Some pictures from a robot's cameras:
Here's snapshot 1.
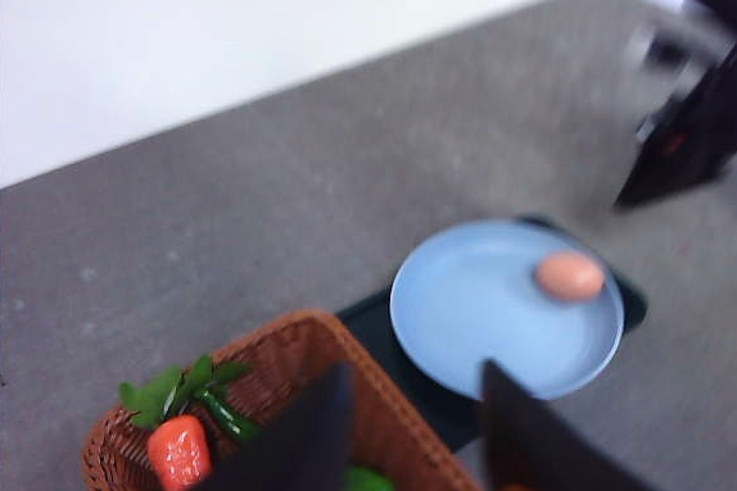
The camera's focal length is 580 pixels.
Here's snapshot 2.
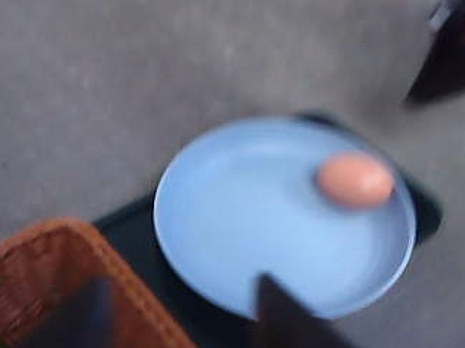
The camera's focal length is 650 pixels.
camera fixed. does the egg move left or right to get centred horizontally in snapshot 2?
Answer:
left
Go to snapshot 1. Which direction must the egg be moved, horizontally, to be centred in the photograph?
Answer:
left
